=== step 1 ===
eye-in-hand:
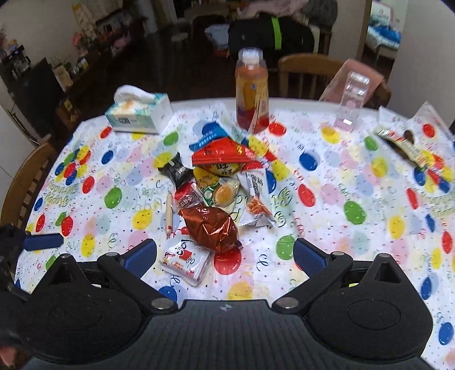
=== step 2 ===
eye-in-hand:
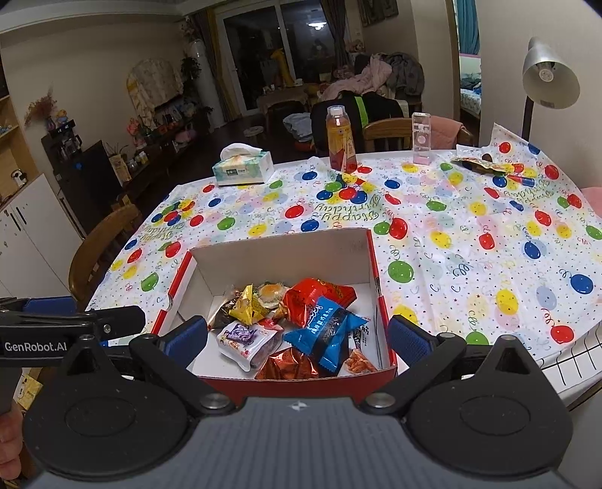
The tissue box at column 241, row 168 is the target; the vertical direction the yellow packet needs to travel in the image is up.
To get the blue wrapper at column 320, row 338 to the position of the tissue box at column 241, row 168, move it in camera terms 7 inches left, 13 inches up and 19 inches forward.
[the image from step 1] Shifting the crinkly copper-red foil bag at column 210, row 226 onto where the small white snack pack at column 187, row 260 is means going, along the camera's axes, 1 inch left, 2 inches down and 1 inch forward.
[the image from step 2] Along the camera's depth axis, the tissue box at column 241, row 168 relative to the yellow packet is farther.
